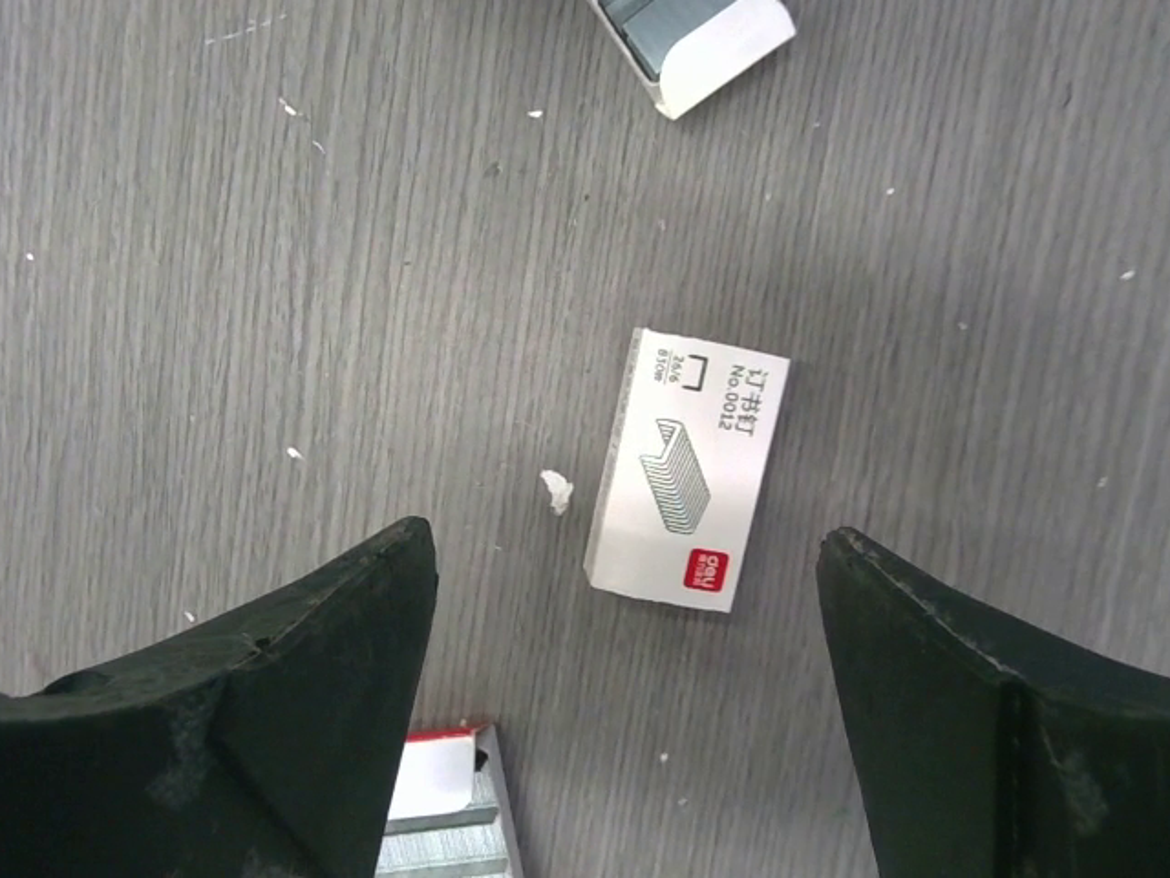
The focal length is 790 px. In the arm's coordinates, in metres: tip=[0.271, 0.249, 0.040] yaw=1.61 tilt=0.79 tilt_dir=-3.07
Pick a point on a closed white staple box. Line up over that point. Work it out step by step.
Closed white staple box: at (688, 471)
Going straight down, the gripper lands at: (626, 532)
Offset right in the image ≈ 0.013 m
Offset up in the image ≈ 0.014 m
Image right, in the arm's axes = (cos(yaw), sin(yaw)) = (cos(1.61), sin(1.61)) = (-0.039, 0.999)
Image up, in the arm's axes = (-sin(yaw), cos(yaw)) = (-0.999, -0.039)
Move = offset right × image right + offset up × image up = 0.013 × (-0.039, 0.999) + 0.014 × (-0.999, -0.039) = (-0.014, 0.012) m
Target = tip + move = (0.271, 0.249) + (-0.014, 0.012) = (0.257, 0.261) m
Distance to move = √((-0.014)² + 0.012²) = 0.018 m
Lined up to begin with (within 0.02 m)? 0.018 < 0.02, so yes
